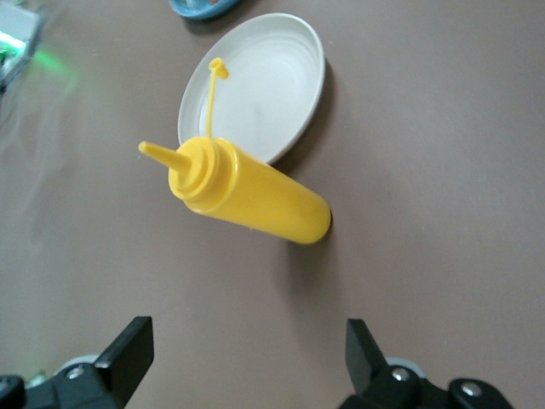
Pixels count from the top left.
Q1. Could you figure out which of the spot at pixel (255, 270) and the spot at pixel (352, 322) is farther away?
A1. the spot at pixel (255, 270)

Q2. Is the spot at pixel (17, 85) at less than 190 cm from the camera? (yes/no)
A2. yes

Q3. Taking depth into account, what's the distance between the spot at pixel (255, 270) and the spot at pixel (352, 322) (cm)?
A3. roughly 19.6 cm

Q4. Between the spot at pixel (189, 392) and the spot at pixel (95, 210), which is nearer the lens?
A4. the spot at pixel (189, 392)

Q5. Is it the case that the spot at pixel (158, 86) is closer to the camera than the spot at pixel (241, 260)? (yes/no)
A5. no

